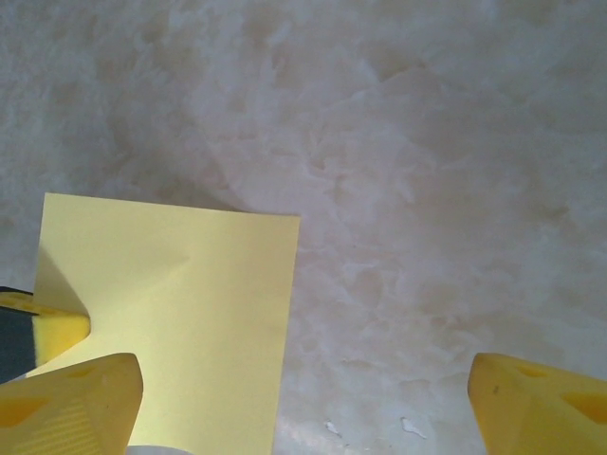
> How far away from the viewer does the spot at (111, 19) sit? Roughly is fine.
0.41 m
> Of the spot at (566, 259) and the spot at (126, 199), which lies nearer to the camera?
the spot at (566, 259)
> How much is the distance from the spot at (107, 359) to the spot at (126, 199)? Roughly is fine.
0.31 m
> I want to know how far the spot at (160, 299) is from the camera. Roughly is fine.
0.29 m
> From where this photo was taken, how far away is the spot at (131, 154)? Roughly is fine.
0.37 m
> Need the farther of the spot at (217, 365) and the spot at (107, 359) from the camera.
the spot at (217, 365)
